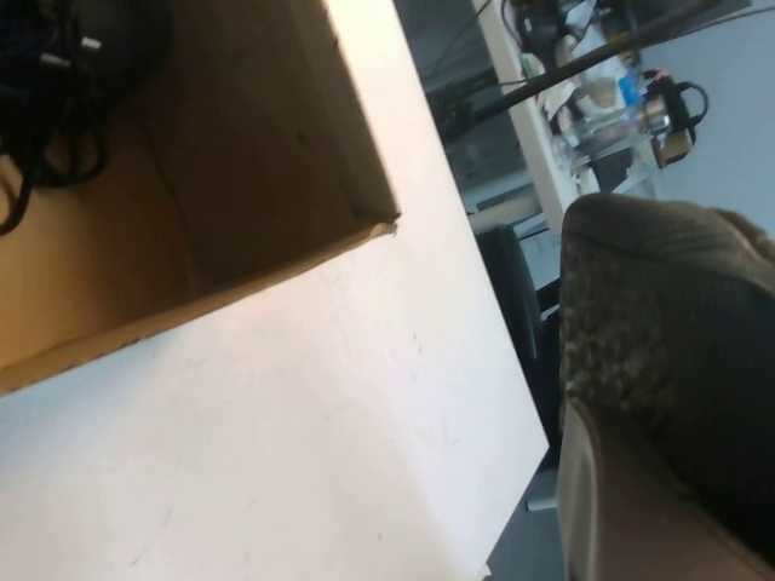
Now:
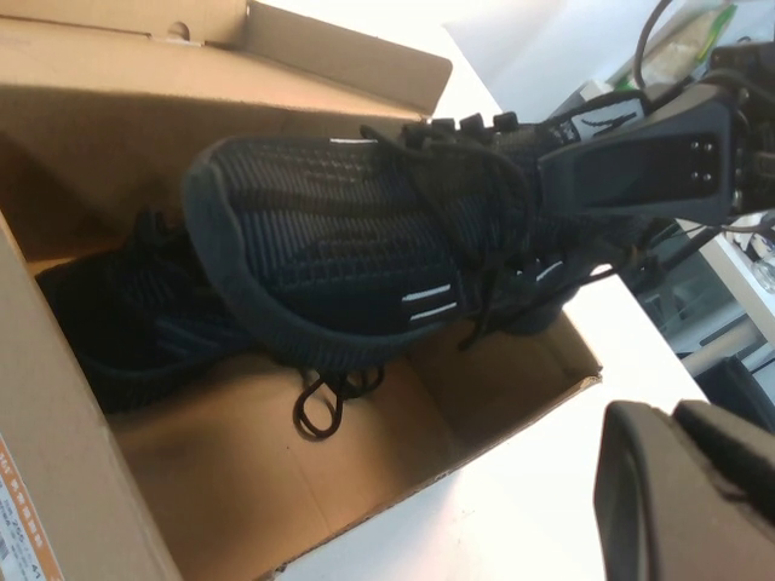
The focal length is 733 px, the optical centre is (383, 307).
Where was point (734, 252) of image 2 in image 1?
[539, 120]
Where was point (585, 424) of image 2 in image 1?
[360, 272]
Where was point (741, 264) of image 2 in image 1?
[542, 134]
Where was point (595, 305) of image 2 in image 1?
[399, 140]
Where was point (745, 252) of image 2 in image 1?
[549, 122]
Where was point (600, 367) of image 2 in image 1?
[397, 213]
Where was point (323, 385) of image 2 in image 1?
[6, 157]
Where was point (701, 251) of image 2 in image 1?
[510, 110]
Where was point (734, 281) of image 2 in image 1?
[531, 148]
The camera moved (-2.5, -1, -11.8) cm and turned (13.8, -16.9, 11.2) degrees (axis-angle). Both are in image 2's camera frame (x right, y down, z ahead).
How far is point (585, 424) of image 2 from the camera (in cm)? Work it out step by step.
In image 1: (360, 272)
Lens distortion: small
With the camera's turn undone = (360, 272) rotated by (-13.8, 16.9, -11.2) degrees = (593, 436)
Parallax in y = 436 − 424 = 12 px
Pixels from centre = 436 − 307 = 129 px
Depth = (focal length × move down − pixels from centre × move ahead) / parallax = (733 × (-1) − 129 × (-11.8)) / 12 = (-733 − (-1522.2)) / 12 = 789.2 / 12 = 65.8 cm
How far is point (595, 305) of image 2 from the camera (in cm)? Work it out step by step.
In image 1: (399, 140)
Lens distortion: small
With the camera's turn undone = (399, 140) rotated by (-13.8, 16.9, -11.2) degrees = (603, 294)
Parallax in y = 294 − 305 = -11 px
Pixels from centre = 294 − 307 = -13 px
Depth = (focal length × move down − pixels from centre × move ahead) / parallax = (733 × (-1) − (-13) × (-11.8)) / (-11) = (-733 − 153.4) / (-11) = -886.4 / (-11) = 80.6 cm
